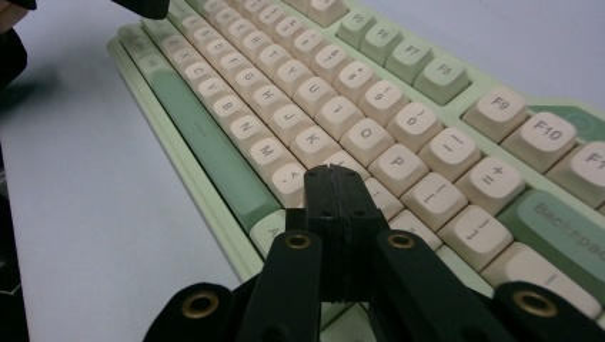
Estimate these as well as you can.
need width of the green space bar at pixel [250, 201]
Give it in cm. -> 1.7
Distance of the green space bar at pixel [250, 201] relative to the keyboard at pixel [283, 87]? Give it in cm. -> 6.7
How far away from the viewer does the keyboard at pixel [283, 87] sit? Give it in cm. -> 16.4
